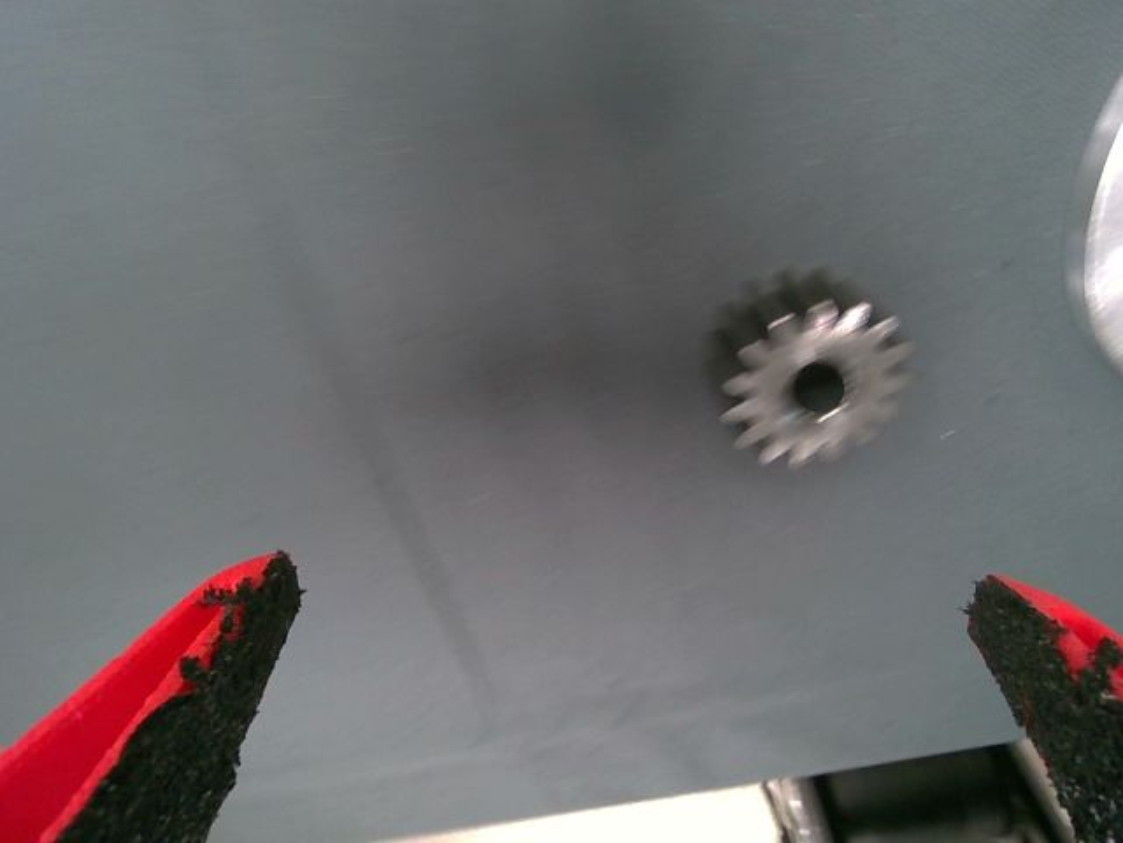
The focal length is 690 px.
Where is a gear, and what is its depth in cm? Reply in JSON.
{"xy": [816, 381], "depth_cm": 18.0}
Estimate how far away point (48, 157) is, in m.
0.144
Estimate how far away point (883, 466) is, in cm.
19.6
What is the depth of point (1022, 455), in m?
0.197
